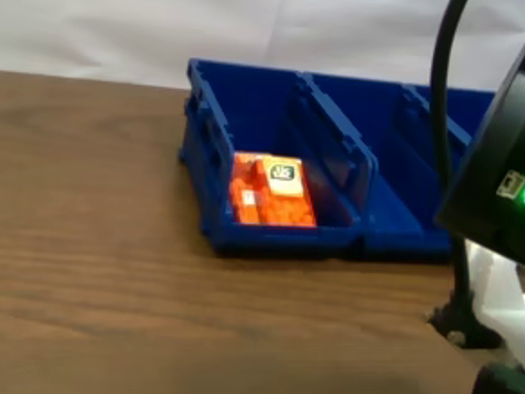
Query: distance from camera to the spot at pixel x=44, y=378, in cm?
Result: ~28.0 centimeters.
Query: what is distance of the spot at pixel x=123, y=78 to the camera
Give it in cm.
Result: ~58.6 centimeters.
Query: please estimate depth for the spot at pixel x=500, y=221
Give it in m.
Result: ~0.149 meters.
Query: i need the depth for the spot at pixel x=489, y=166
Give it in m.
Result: ~0.147 meters.
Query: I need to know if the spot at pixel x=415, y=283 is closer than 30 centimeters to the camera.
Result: No.
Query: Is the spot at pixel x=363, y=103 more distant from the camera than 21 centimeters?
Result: Yes.
